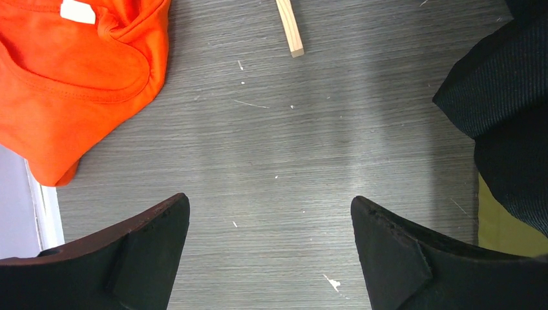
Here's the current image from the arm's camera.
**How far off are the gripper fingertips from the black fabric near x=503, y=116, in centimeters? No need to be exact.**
The straight-line distance between the gripper tips and the black fabric near x=503, y=116 is 11 cm.

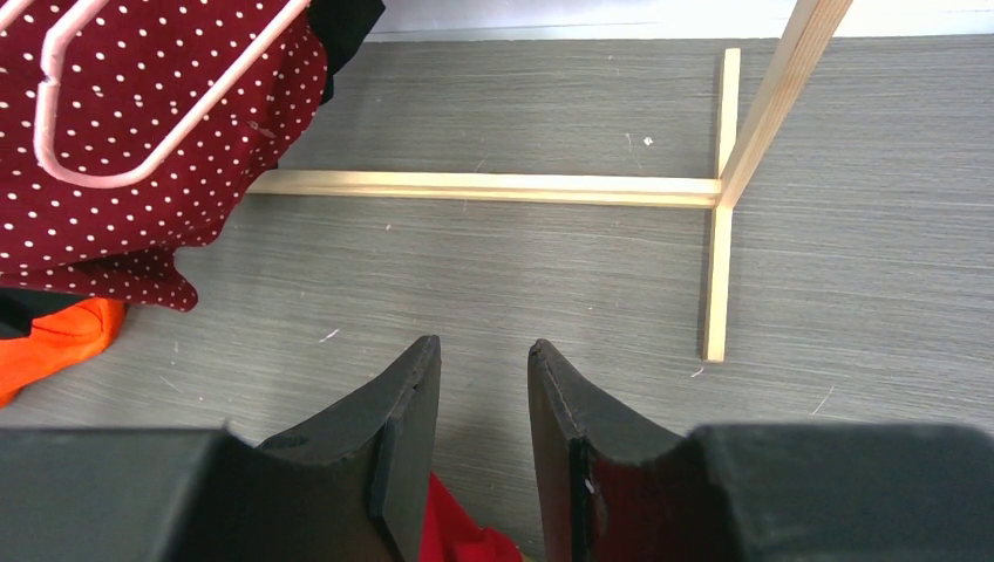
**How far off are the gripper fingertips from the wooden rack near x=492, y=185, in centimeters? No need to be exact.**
The straight-line distance between the gripper tips and the wooden rack near x=492, y=185 is 32 cm.

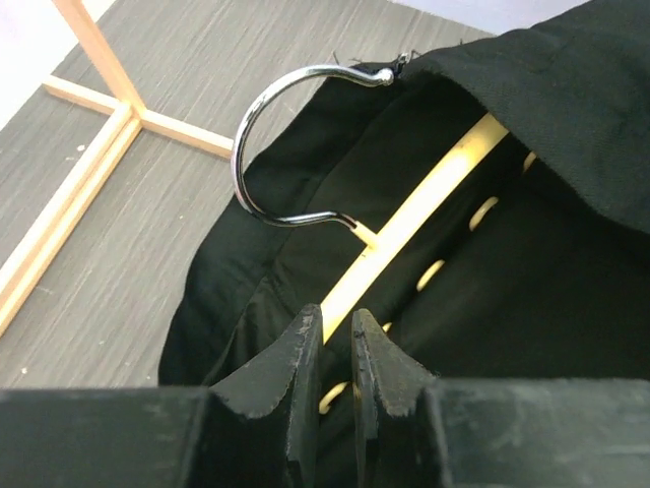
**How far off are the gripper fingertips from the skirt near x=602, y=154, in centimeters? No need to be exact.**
The straight-line distance between the gripper tips and the skirt near x=602, y=154 is 10 cm.

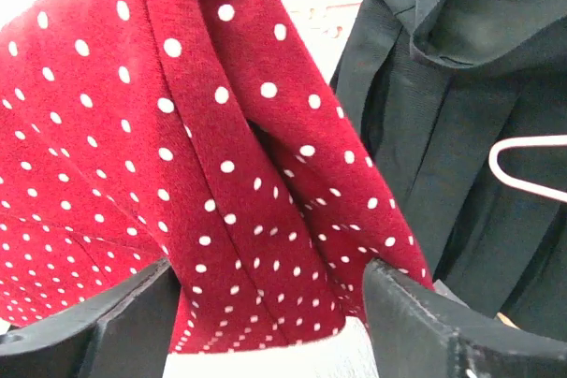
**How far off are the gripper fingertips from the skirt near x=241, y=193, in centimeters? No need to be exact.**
The straight-line distance between the gripper tips and the skirt near x=241, y=193 is 5 cm.

